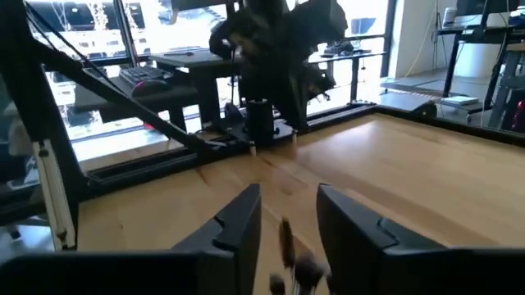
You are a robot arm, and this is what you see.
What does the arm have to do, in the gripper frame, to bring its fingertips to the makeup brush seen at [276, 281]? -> 0.3 centimetres left, 15.7 centimetres down and 10.1 centimetres forward
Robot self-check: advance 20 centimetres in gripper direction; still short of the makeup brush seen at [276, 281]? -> no
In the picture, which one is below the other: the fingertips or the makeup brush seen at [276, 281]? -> the makeup brush seen at [276, 281]
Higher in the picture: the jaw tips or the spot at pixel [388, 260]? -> the jaw tips
